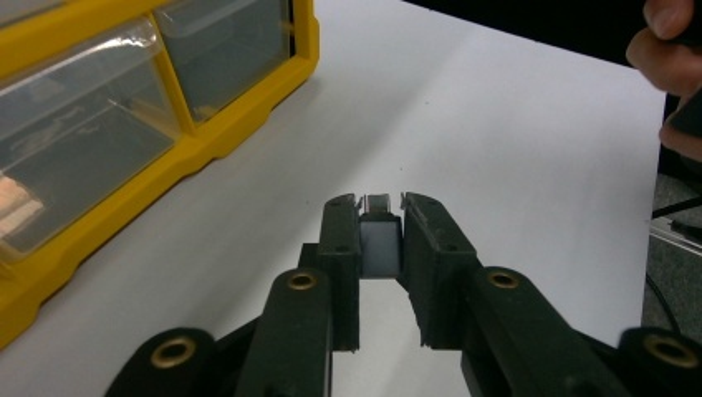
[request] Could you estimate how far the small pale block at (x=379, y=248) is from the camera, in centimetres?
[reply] 8.9 centimetres.
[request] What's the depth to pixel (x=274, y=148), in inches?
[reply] 10.8 inches.
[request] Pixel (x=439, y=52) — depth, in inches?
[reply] 14.6 inches.
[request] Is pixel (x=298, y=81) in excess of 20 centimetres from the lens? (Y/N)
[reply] Y.
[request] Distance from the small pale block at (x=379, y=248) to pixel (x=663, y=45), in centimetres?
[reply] 16.1 centimetres.
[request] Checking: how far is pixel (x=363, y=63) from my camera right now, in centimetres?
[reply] 34.9 centimetres.
